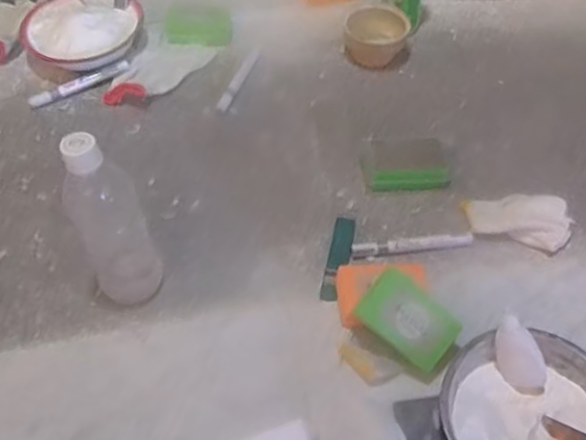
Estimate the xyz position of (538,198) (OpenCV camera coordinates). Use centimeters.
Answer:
(29.3, -2.5, 72.8)

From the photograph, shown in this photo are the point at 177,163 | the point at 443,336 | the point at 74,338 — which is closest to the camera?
the point at 443,336

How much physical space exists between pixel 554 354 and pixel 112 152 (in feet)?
1.91

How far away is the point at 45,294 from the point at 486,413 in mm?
477

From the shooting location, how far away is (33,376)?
628 millimetres

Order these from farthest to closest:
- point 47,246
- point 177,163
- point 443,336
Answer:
1. point 177,163
2. point 47,246
3. point 443,336

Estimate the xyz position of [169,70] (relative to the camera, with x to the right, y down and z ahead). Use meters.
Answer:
(-0.175, -0.213, 0.911)

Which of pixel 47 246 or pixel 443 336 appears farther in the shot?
pixel 47 246

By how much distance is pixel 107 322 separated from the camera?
26.29 inches

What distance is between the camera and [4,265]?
2.370 ft

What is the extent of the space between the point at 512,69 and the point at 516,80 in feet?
0.09

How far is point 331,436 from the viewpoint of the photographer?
1.829ft

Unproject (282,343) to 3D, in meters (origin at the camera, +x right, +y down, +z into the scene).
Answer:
(-0.010, 0.127, 0.643)

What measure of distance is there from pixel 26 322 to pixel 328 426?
340mm

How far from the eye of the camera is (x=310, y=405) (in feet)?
1.92

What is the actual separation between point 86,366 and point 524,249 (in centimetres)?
49.1

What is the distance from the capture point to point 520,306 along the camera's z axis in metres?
0.66

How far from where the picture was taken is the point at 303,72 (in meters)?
0.91

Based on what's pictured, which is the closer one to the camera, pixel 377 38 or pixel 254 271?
pixel 254 271

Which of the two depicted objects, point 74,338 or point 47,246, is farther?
point 47,246

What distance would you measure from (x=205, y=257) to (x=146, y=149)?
19.4 cm

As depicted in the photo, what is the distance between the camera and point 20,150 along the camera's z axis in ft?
2.74

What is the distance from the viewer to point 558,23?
0.99m
